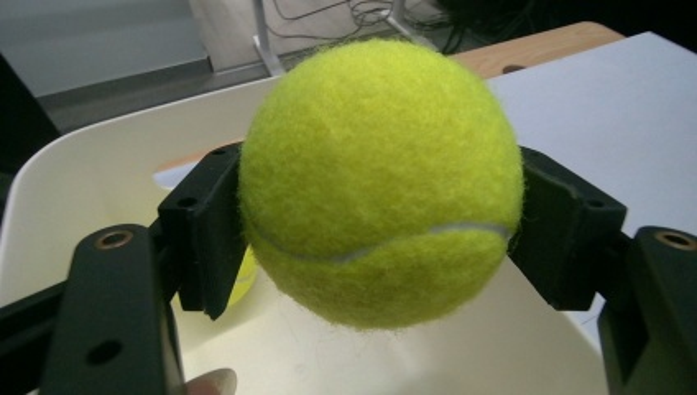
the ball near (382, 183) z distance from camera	7.0 cm
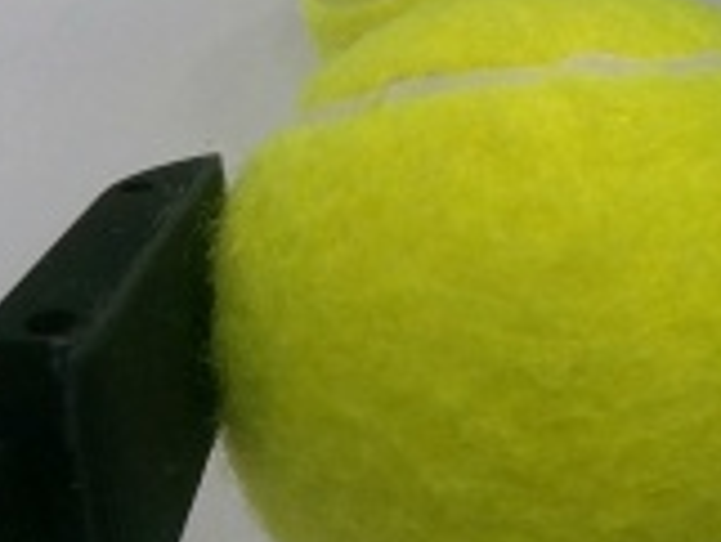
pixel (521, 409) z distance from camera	7.7 cm
